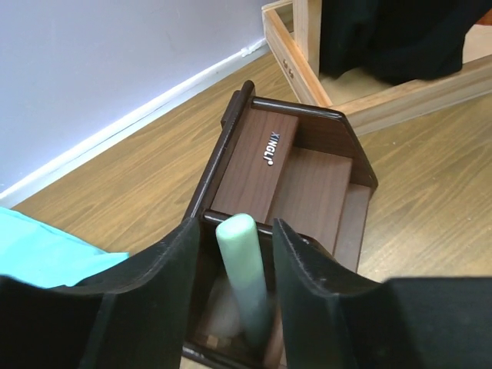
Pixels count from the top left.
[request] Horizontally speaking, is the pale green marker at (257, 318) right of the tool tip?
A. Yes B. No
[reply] A. Yes
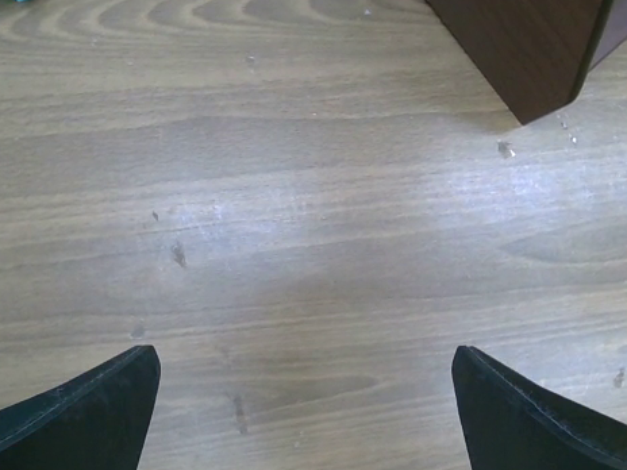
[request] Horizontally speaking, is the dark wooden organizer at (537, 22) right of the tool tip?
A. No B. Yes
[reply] B. Yes
